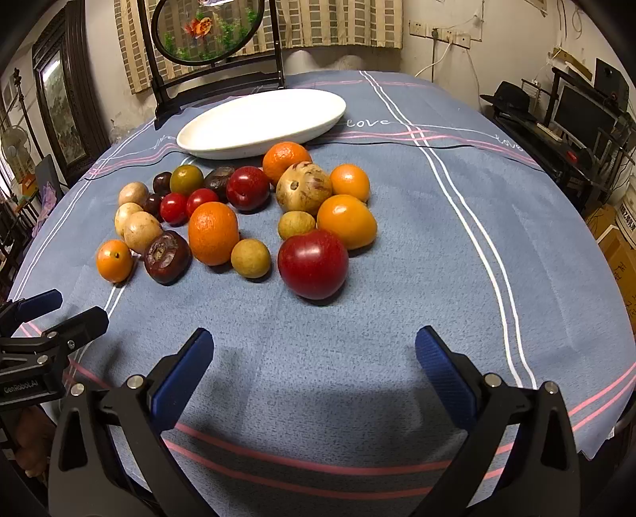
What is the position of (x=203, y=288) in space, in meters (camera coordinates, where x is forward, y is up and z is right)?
(0.160, -0.021, -0.079)

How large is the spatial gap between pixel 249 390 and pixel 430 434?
0.323ft

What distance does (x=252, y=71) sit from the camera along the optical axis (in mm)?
929

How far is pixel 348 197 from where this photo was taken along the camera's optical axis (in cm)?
16.0

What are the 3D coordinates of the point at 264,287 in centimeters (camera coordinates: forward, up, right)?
(15.8, -1.8, -3.3)

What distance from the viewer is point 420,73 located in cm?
86.1

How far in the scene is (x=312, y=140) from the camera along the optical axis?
11.28 inches

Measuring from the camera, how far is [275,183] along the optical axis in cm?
21.3

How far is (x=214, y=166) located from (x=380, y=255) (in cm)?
22.6

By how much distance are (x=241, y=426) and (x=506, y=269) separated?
20.5 cm

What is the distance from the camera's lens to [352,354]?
0.13m

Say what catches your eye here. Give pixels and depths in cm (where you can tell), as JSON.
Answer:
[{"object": "empty white oval plate", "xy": [262, 119], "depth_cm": 35.2}, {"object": "red apple-like fruit", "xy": [312, 263], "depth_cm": 12.9}, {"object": "framed cabinet", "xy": [59, 103]}]

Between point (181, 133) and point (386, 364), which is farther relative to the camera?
point (181, 133)

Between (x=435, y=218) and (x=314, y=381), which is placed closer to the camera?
(x=314, y=381)

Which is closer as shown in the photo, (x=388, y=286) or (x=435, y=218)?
(x=388, y=286)

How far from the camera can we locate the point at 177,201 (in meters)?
0.20

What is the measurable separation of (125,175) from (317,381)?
428 millimetres

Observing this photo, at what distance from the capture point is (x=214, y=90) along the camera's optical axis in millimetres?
488
